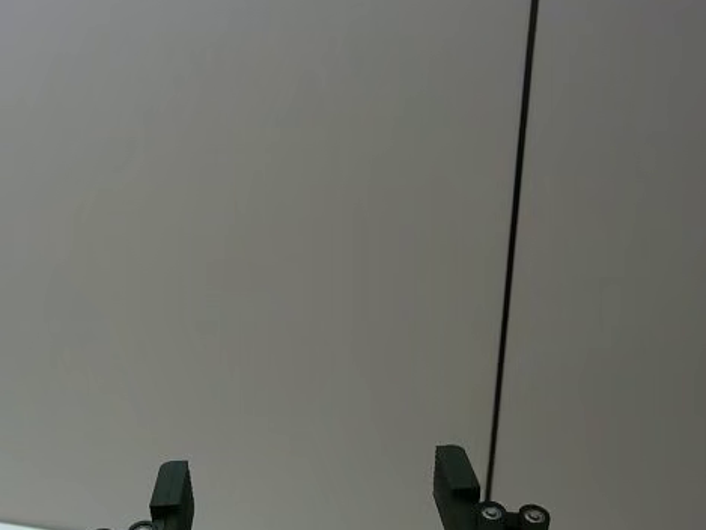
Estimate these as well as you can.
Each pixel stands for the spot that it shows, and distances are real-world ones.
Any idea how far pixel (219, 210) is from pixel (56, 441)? Roughly 0.240 m
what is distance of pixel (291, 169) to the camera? Roughly 0.369 m
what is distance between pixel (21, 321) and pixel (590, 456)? Roughly 0.411 m
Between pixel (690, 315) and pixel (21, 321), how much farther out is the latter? Roughly 0.069 m
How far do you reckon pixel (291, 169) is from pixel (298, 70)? Roughly 0.058 m
